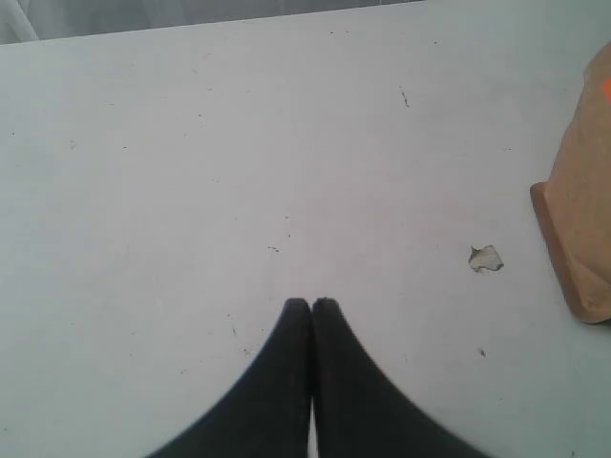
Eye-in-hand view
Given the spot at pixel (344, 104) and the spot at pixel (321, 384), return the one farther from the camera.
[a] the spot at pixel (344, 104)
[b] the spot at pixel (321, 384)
a
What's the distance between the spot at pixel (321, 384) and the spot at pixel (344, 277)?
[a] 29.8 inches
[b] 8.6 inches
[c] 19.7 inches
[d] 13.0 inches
b
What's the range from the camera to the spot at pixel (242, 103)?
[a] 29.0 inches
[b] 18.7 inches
b
